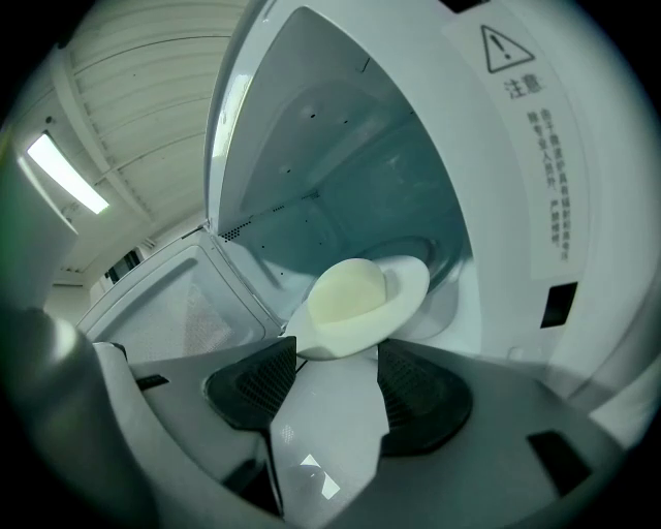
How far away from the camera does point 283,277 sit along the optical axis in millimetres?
293

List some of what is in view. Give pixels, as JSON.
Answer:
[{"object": "dish", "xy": [369, 329]}]

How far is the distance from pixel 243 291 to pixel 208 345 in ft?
0.353

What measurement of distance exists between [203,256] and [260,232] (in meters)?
0.109

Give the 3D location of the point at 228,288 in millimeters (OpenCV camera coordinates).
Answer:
(-172, 44, 225)

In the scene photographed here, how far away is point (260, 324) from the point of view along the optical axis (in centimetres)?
24.6

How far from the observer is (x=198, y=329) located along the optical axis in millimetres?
188

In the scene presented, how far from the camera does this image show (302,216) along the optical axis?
348 mm

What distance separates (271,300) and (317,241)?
170 millimetres

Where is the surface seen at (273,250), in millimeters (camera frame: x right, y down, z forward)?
(-117, -22, 289)

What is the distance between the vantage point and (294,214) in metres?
0.336

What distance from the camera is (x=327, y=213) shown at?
0.379 meters

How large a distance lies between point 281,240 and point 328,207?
149mm

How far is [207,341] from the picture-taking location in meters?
0.191

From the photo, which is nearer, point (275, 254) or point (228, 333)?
point (228, 333)

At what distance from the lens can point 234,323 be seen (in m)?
0.223
